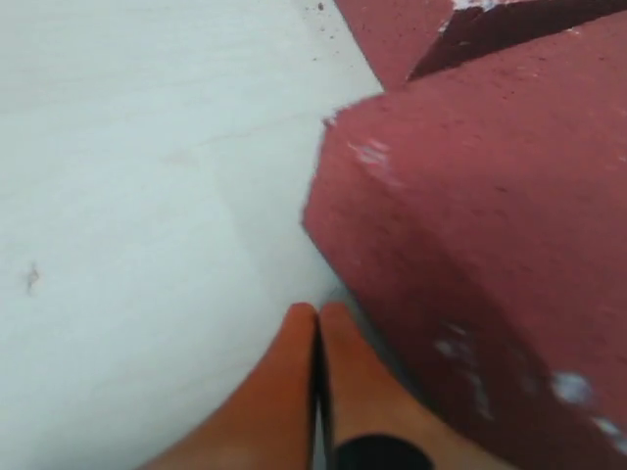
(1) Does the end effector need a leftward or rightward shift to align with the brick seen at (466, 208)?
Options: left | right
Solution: right
